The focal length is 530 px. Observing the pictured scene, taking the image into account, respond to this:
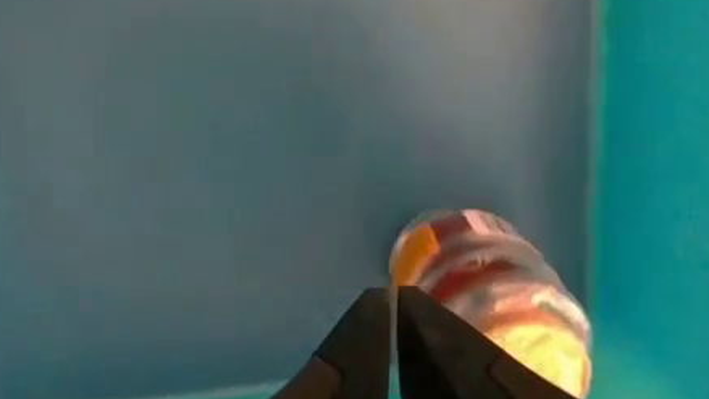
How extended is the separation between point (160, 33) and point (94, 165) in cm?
4.4

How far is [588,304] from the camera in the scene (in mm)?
173

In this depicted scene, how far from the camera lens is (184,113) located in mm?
149

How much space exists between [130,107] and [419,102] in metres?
0.08

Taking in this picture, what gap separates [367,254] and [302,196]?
2.8 cm

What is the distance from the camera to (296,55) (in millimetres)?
146

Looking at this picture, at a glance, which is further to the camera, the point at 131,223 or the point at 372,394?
the point at 131,223

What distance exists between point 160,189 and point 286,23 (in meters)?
0.06

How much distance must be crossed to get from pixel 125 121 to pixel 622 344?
16.1cm

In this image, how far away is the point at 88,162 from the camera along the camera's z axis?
0.499ft

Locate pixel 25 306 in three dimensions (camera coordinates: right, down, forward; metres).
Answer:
(-0.107, 0.034, 0.165)

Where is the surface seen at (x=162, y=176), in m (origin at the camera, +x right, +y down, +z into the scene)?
(-0.057, -0.007, 0.155)

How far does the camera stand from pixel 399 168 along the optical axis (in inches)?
6.21

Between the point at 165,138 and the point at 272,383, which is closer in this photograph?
the point at 165,138

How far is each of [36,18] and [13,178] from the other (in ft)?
0.15

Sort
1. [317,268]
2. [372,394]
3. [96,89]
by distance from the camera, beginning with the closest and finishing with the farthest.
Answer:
[372,394], [96,89], [317,268]

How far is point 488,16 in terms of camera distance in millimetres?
146

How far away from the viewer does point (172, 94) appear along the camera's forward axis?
0.15 m

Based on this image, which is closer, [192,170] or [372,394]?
[372,394]

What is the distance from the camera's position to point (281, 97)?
0.15 meters

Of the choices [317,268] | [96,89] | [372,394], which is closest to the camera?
[372,394]

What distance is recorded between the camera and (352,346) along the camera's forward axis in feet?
0.25

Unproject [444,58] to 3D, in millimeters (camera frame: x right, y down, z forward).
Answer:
(25, -39, 149)
